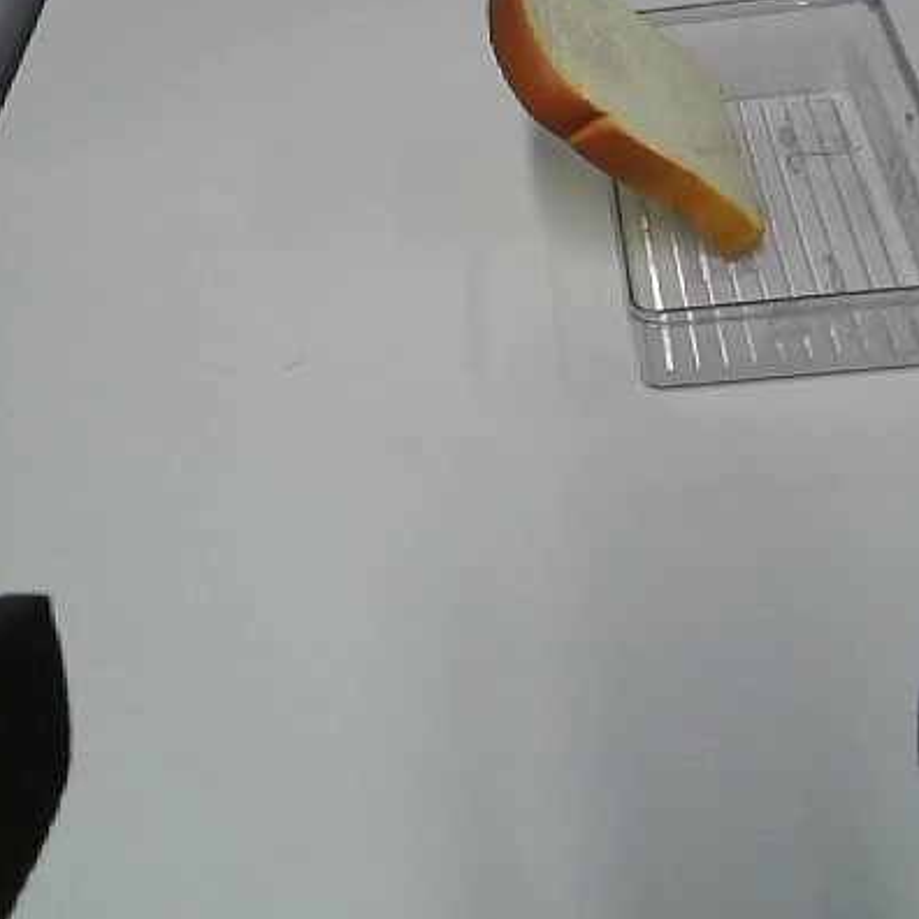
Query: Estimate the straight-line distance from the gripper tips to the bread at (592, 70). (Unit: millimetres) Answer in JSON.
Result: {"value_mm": 355}
